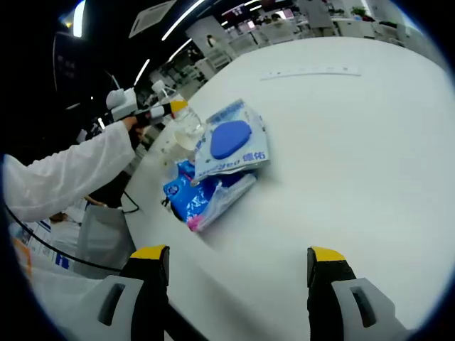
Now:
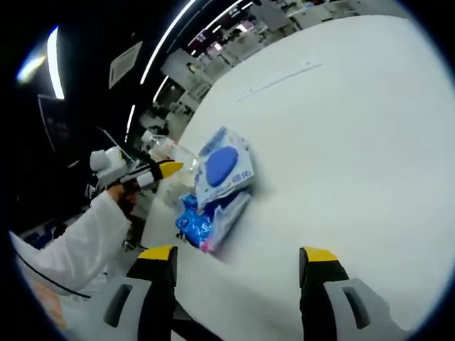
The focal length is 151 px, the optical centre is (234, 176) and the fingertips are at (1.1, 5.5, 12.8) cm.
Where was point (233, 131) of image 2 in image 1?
[250, 107]
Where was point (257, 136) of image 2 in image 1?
[275, 119]
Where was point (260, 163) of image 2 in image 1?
[274, 148]
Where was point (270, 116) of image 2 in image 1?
[295, 104]
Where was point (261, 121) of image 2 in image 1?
[285, 106]
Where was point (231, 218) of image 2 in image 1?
[229, 199]
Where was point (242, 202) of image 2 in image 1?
[246, 185]
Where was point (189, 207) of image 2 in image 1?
[182, 175]
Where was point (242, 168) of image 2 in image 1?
[256, 148]
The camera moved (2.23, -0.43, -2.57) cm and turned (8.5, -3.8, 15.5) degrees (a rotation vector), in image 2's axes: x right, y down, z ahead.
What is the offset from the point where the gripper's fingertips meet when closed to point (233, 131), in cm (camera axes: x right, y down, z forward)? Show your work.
Match in image 1: (250, 107)
Lens distortion: small
Corrected for the turn = (250, 107) rotated by (-8.5, 3.8, -15.5) degrees = (244, 129)
Disparity in x = 244 - 233 = 11 px
Pixels from centre = 244 - 234 = 10 px
Depth = (focal length · move right - pixels from centre · move ahead) / disparity = (151 · 2.23 - 10 · (-2.57)) / 11 = (336.73 - (-25.7)) / 11 = 362.43 / 11 = 32.9 cm
Right of the camera ≈ -0.3 cm
Down from the camera ≈ -10.4 cm
From the fingertips = (right, down, depth) - fingertips = (-0.3, -10.4, 32.9) - (1.1, 5.5, 12.8) = (-1.4, -15.9, 20.1) cm
Between the fingers? no
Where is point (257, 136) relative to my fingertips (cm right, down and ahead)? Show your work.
Match in image 1: (275, 119)
Lens distortion: too large to triangulate
Depth by eye ≈ 28.5 cm
Right of the camera ≈ 4.3 cm
Down from the camera ≈ -7.8 cm
From the fingertips = (right, down, depth) - fingertips = (4.3, -7.8, 28.5) - (1.1, 5.5, 12.8) = (3.2, -13.3, 15.7) cm
Between the fingers? no
